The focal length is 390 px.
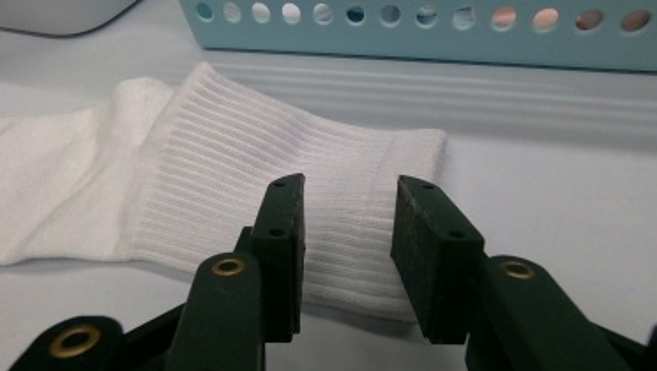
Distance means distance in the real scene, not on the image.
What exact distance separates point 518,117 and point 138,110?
0.156m

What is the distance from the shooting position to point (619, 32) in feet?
0.484

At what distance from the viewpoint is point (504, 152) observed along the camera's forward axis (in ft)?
0.461

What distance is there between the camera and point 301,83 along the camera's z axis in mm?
178

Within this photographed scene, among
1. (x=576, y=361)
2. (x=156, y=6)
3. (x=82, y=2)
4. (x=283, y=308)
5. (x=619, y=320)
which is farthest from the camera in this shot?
(x=156, y=6)

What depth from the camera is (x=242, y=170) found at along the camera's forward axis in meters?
0.139

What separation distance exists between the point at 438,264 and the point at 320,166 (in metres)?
0.076

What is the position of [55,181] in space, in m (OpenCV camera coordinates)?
(-0.111, -0.002, 0.153)

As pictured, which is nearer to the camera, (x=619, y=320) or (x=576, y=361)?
(x=576, y=361)

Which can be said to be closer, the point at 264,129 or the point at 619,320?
the point at 619,320

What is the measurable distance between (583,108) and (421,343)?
0.115 m

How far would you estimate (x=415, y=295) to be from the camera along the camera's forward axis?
0.082m

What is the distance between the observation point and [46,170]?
6.22 inches

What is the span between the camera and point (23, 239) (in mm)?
135

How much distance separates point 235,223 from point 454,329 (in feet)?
0.241

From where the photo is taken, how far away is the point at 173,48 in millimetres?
209

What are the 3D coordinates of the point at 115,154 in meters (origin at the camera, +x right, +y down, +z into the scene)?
(-0.087, -0.013, 0.155)

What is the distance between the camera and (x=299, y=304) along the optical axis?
0.265ft

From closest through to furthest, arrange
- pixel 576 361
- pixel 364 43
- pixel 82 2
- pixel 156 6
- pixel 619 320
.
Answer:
pixel 576 361 < pixel 619 320 < pixel 364 43 < pixel 82 2 < pixel 156 6

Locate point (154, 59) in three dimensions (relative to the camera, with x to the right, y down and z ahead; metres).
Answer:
(-0.094, -0.068, 0.205)

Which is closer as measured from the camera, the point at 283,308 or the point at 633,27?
the point at 283,308

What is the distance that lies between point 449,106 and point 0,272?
0.580ft

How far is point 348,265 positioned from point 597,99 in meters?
0.125
